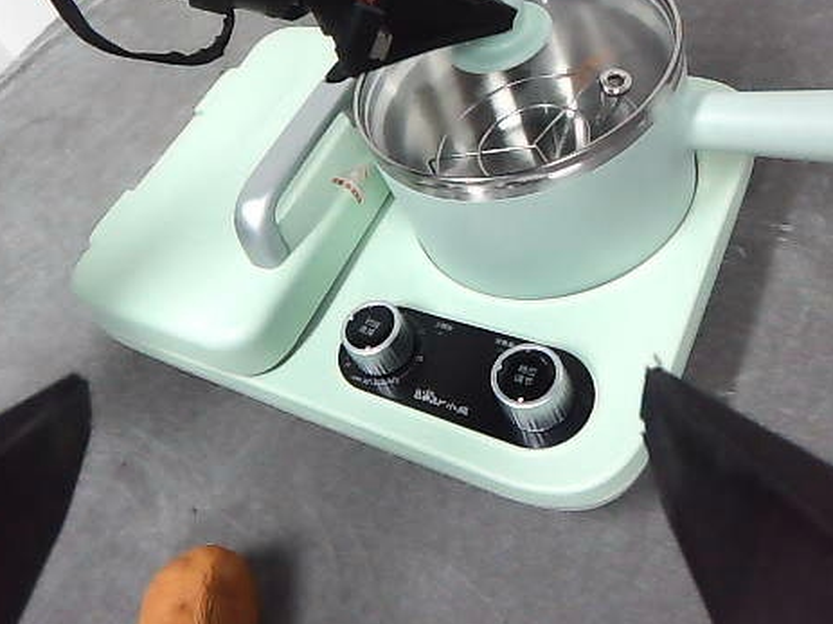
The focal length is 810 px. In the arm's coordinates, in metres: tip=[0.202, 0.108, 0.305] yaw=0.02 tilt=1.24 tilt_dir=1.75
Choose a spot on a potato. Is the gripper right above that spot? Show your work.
Potato: at (202, 594)
Going straight down, the gripper lands: below the image
Gap right in the image ≈ -0.178 m
Gap up in the image ≈ 0.086 m
Image right, in the arm's axes = (cos(yaw), sin(yaw)) = (cos(0.02), sin(0.02)) = (1.000, 0.020)
Image up, in the arm's axes = (-sin(yaw), cos(yaw)) = (-0.020, 1.000)
Move = gap right · image right + gap up · image up = -0.178 · (1.000, 0.020) + 0.086 · (-0.020, 1.000) = (-0.180, 0.082) m
New position = tip + move = (0.202, 0.108) + (-0.180, 0.082) = (0.022, 0.190) m
Length of the move = √((-0.180)² + 0.082²) = 0.198 m
Lined up (within 0.02 m)? 0.198 ≥ 0.02, so no
